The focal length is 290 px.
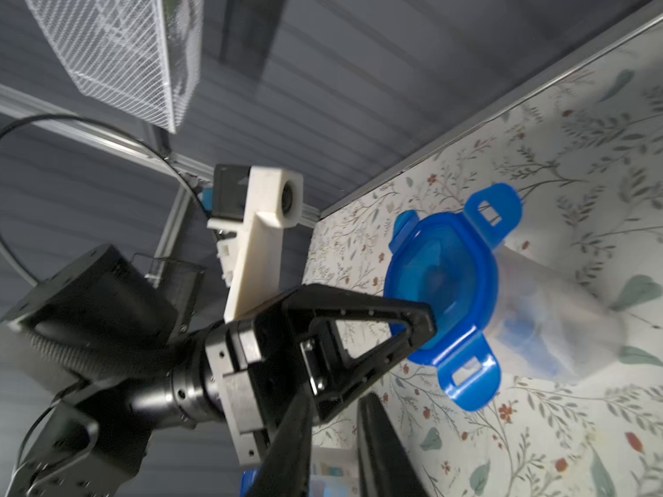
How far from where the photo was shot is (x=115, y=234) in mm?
726

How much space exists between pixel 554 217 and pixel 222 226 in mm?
280

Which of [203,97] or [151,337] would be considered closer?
[151,337]

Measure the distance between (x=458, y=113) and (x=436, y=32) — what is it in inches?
5.04

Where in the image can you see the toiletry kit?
(521, 343)

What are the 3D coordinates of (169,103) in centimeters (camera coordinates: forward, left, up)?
(32.8, 18.0, 15.1)

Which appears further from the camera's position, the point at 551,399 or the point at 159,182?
the point at 159,182

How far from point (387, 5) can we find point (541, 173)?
233 mm

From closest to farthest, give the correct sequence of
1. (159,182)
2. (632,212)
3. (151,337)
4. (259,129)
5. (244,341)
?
(244,341), (151,337), (632,212), (259,129), (159,182)

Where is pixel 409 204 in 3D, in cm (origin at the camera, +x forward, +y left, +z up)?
(47.3, -12.6, 6.7)

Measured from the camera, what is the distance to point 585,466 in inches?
7.92

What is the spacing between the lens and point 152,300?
0.176m

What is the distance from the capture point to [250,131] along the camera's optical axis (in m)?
0.603

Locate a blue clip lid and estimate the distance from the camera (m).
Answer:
[445,293], 0.162 m

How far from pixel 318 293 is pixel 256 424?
0.214ft

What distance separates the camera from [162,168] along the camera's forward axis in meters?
0.775

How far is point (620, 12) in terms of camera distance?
0.264m

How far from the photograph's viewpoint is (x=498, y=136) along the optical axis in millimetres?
340

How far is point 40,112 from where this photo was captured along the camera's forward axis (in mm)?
654
